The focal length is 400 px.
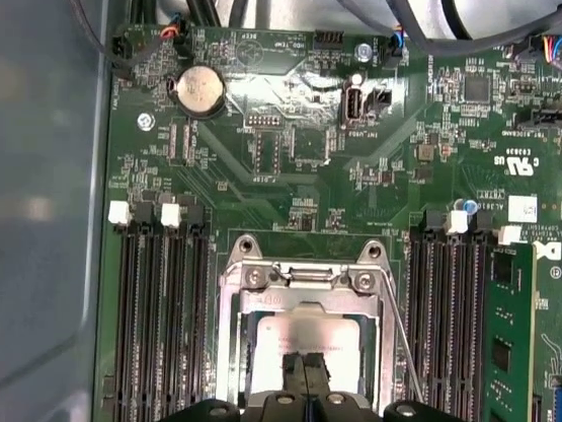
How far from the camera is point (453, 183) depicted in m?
0.178

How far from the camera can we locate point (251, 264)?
0.170 m

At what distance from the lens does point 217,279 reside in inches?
6.81

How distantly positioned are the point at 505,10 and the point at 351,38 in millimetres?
82

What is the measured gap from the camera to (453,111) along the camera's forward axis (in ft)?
0.585

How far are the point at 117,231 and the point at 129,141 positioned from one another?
4.1 centimetres

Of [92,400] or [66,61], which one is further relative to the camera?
[92,400]

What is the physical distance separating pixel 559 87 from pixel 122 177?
199mm

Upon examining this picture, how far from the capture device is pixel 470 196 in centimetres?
17.8

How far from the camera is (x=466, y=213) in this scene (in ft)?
0.526

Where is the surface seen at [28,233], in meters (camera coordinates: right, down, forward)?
(-0.079, 0.007, 0.125)

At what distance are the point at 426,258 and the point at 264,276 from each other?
7.0 cm

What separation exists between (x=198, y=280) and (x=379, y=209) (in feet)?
0.275

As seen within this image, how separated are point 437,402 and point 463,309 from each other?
0.135ft

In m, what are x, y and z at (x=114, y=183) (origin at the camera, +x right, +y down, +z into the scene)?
(-0.072, -0.012, 0.174)

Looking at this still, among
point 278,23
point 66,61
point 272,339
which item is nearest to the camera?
point 66,61

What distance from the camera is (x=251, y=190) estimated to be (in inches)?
6.91

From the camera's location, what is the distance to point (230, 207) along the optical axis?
17.5cm

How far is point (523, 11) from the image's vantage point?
19.2cm

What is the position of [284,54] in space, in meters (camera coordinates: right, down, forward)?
(0.001, -0.069, 0.177)

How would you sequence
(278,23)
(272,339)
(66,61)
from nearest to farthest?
1. (66,61)
2. (272,339)
3. (278,23)

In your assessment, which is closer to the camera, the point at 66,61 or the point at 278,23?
the point at 66,61
